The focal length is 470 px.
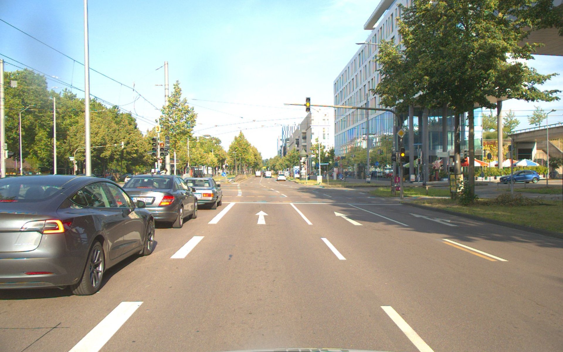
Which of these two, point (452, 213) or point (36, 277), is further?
point (452, 213)

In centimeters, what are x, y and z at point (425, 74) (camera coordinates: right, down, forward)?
(635, -429, 2153)

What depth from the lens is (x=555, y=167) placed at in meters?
68.2

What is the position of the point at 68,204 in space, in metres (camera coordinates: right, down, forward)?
(-2.58, 0.36, 5.61)

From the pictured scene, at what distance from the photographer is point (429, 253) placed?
9406 millimetres

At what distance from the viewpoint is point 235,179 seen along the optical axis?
245 feet

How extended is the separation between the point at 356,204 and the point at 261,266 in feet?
55.3

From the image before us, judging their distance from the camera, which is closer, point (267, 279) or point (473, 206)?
point (267, 279)

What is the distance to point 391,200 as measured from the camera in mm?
27584

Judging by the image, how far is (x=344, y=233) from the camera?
1263cm

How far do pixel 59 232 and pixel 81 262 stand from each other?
409mm

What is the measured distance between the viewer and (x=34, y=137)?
68.7 m

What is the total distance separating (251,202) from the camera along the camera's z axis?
965 inches

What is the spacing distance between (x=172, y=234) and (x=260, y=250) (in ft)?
11.0

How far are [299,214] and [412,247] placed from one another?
8.23 meters

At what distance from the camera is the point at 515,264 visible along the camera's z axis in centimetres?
831

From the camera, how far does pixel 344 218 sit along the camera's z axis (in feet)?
54.4

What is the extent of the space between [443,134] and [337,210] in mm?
51120

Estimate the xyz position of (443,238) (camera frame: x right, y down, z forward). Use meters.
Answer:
(3.79, 1.50, 11.36)

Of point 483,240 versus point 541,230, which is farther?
point 541,230

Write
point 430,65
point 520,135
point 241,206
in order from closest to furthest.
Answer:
1. point 430,65
2. point 241,206
3. point 520,135

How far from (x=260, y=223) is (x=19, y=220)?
10.1 meters

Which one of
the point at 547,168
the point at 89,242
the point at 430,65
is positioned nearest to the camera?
the point at 89,242
